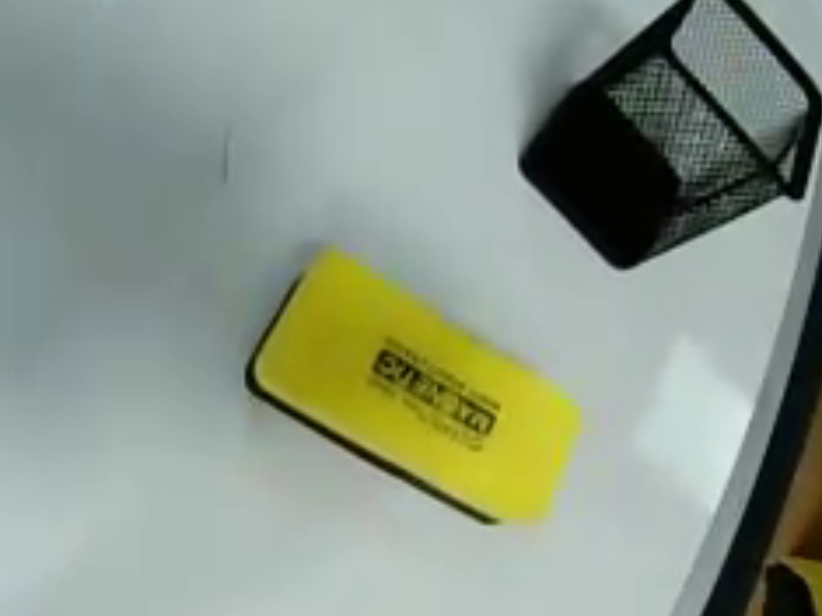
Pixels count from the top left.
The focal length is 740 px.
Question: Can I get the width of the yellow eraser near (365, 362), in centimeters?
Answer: about 5.0 cm

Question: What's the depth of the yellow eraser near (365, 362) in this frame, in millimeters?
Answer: about 222 mm

